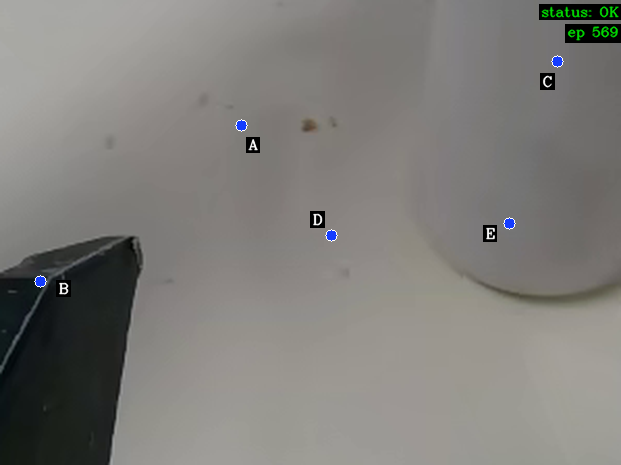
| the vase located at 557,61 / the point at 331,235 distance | 12.0 cm. |
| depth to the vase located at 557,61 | 20.6 cm. |
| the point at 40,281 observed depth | 7.6 cm. |
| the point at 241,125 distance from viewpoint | 34.2 cm. |
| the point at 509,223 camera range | 25.1 cm. |
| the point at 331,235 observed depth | 30.3 cm. |
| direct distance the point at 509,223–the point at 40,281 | 19.6 cm. |
